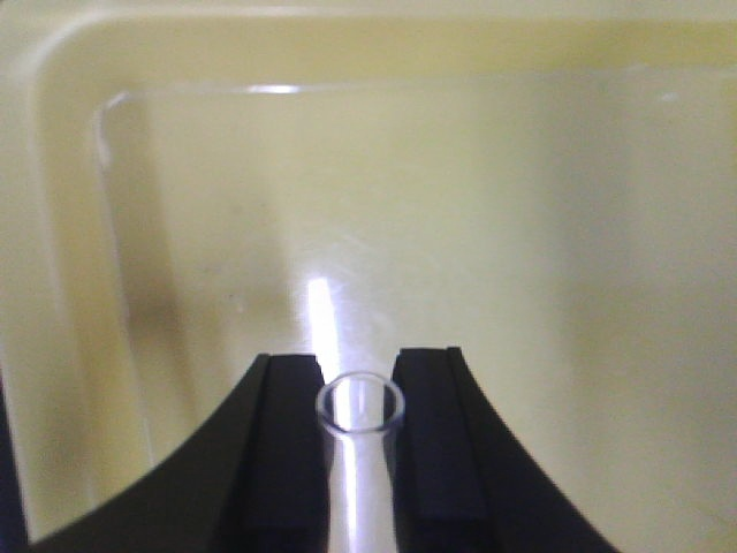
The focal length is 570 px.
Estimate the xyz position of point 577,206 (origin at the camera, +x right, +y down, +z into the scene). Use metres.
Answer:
(0.090, -0.019, 0.235)

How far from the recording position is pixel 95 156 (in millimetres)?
161

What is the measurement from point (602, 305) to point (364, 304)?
109mm

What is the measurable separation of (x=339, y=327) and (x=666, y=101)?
18.2 cm

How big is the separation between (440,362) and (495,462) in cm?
2.6

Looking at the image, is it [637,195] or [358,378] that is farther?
[637,195]

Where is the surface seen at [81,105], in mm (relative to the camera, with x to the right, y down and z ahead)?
(-74, -39, 153)

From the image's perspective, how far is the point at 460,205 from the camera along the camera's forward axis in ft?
0.706

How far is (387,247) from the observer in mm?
203

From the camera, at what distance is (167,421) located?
0.570 feet

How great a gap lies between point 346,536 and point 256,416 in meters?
0.135

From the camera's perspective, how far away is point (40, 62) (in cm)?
13.6

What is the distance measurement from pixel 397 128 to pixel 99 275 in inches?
4.31

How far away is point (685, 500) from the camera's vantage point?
0.839 feet

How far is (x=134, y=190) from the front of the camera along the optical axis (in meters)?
0.169

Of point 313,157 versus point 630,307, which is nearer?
point 313,157

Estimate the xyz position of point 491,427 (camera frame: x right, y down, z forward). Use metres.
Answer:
(0.020, 0.027, 0.088)

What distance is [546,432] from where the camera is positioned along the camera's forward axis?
9.04 inches

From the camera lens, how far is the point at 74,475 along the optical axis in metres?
0.138

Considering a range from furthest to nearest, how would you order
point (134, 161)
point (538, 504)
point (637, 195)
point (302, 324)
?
point (637, 195) → point (302, 324) → point (134, 161) → point (538, 504)

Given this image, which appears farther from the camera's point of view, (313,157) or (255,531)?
(313,157)

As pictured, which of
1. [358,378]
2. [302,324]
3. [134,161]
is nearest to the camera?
[358,378]

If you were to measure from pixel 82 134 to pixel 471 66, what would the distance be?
132 millimetres
